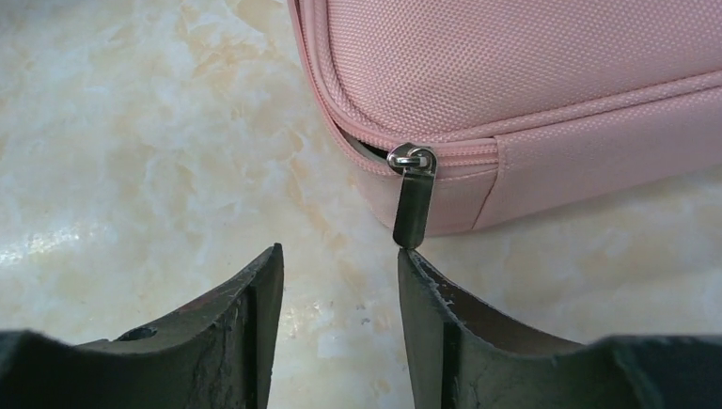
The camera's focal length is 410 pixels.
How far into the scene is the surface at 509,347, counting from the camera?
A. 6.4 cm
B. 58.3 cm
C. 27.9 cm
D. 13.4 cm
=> A
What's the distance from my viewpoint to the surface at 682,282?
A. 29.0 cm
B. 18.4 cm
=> B
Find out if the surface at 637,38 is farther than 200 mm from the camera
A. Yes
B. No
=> B
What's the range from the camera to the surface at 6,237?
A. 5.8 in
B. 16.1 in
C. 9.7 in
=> C
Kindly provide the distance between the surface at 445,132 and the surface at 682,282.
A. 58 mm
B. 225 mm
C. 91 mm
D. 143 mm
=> D
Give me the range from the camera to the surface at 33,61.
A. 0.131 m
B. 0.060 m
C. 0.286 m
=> C
